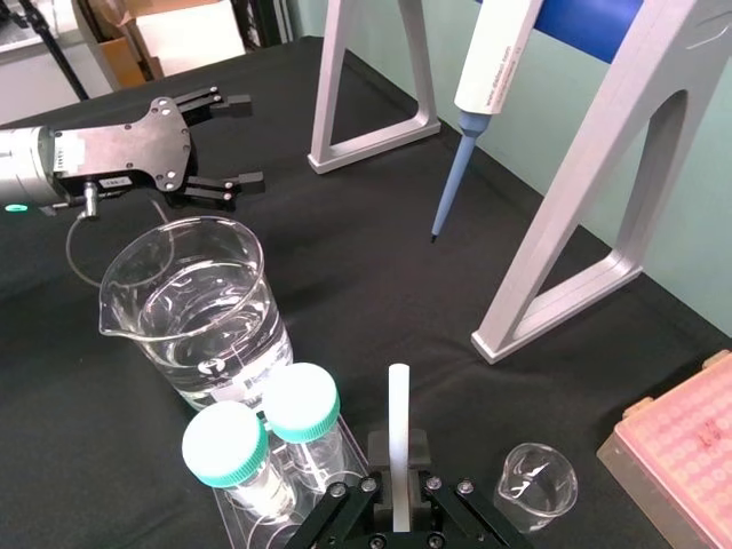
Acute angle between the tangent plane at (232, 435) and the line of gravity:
88°
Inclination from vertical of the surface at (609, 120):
15°
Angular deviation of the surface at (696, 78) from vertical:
0°
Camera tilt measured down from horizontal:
50°
